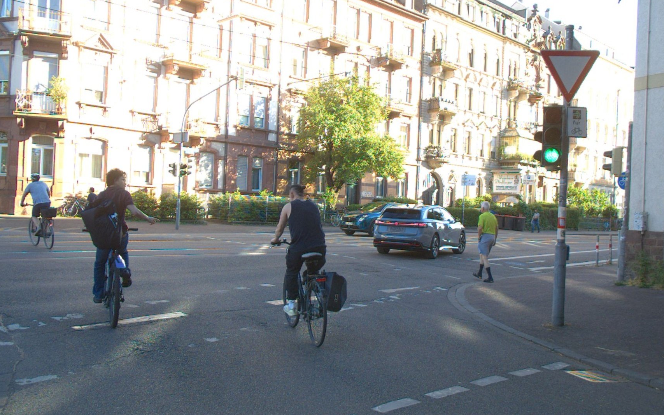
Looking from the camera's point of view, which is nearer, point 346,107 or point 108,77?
point 108,77

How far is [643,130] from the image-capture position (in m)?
13.1

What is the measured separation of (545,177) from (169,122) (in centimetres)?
4475

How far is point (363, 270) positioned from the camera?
1489 centimetres

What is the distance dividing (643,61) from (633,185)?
2.46 metres

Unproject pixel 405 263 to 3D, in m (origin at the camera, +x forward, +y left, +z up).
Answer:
(16.98, -1.98, -1.43)

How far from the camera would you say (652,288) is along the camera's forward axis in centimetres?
1226

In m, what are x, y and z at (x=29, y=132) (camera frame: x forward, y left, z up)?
(29.90, 14.52, 3.43)

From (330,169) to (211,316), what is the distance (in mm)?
29798

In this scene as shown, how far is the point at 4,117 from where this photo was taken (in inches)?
1179

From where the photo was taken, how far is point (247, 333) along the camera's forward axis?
734 cm

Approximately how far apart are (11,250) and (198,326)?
9215 millimetres

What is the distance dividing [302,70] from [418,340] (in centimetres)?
3590

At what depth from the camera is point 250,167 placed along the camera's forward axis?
127 ft

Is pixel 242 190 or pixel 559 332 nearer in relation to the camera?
pixel 559 332

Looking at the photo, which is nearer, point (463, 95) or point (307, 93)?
point (307, 93)

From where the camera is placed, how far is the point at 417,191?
50.6 metres

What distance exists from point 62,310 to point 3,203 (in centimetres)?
2538

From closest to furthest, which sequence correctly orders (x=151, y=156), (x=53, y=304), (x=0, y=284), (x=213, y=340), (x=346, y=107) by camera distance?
(x=213, y=340) → (x=53, y=304) → (x=0, y=284) → (x=151, y=156) → (x=346, y=107)

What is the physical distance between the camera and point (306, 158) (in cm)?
4204

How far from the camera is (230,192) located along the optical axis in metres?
37.5

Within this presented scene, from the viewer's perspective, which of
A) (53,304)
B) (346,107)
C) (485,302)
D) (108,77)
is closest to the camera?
(53,304)

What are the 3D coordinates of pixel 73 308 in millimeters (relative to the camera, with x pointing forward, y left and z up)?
(8185, 3388, -1255)
